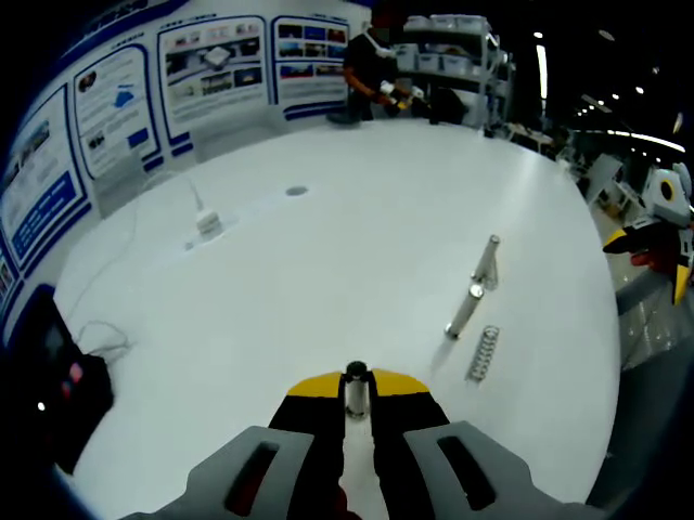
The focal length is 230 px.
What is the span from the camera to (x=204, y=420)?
12.4cm

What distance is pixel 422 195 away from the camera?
38.1 centimetres

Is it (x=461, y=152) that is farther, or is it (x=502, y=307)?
(x=461, y=152)

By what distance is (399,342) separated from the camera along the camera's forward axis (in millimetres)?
183

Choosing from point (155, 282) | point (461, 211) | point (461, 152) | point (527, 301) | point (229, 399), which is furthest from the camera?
point (461, 152)

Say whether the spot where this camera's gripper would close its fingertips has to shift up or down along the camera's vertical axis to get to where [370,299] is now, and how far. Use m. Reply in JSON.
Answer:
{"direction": "up", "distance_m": 0.026}

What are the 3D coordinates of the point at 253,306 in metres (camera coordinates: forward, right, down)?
(0.212, -0.097, 0.040)

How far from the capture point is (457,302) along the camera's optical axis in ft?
0.693

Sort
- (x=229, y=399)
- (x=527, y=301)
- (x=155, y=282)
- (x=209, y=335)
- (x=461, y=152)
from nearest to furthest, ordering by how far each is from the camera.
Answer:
(x=229, y=399), (x=209, y=335), (x=527, y=301), (x=155, y=282), (x=461, y=152)

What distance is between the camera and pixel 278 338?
187 millimetres

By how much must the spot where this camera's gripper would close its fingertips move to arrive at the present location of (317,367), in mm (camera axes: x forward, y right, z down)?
(53, -30, 22)

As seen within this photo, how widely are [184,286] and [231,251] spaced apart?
0.078m

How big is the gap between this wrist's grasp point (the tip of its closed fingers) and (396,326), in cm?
8.8

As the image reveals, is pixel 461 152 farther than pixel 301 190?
Yes

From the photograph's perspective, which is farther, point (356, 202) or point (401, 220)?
point (356, 202)

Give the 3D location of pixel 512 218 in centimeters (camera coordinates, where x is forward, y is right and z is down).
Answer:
(33.9, 29.5, -8.7)

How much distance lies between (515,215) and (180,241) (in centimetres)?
59.4

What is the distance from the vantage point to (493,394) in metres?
0.139

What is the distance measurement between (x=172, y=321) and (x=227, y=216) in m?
0.212

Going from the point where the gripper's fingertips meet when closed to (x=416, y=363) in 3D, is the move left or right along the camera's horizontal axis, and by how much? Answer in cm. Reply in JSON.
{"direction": "right", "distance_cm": 5.0}

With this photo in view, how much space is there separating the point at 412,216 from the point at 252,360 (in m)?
0.281

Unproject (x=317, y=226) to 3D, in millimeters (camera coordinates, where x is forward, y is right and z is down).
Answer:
(309, -46, -53)

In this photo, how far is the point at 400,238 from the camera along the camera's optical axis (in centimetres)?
28.7

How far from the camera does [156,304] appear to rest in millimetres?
205

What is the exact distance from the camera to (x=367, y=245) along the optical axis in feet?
0.911

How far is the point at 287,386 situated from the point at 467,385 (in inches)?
5.62

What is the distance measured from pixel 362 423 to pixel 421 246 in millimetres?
211
